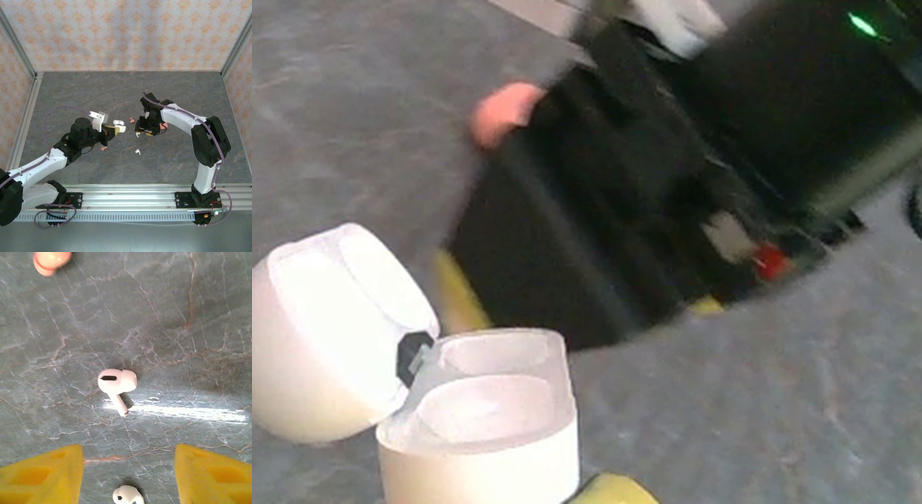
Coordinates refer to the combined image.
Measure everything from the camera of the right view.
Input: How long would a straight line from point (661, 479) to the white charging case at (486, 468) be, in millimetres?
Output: About 257 millimetres apart.
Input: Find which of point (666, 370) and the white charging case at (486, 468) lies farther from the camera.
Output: I think point (666, 370).
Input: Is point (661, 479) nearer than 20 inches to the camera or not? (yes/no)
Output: Yes
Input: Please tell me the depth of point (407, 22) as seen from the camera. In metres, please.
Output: I'd estimate 0.392 metres.
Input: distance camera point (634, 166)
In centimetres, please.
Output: I'd estimate 18.6 centimetres.
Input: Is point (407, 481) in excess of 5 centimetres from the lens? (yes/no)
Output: Yes
